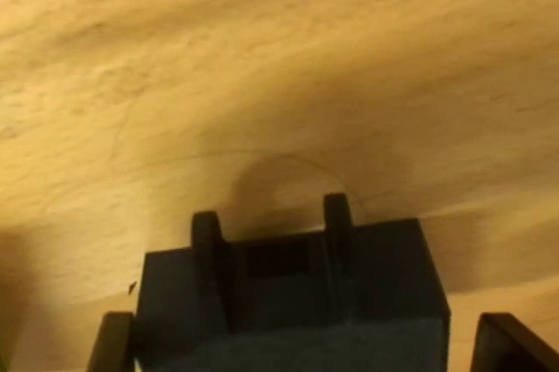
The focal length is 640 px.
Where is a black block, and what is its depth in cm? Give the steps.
Pixel: (297, 319)
Endpoints: (136, 315), (441, 288)
Size in pixels = sqrt((441 - 136)^2 + (315 - 288)^2) = 306 px
Actual size ≈ 7.2 cm
Distance from the camera = focal length * actual size / size in pixels = 640 * 7.2 / 306 = 15.1 cm
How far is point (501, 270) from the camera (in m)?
0.18
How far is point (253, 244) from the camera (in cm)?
16.4
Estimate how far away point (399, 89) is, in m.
0.15
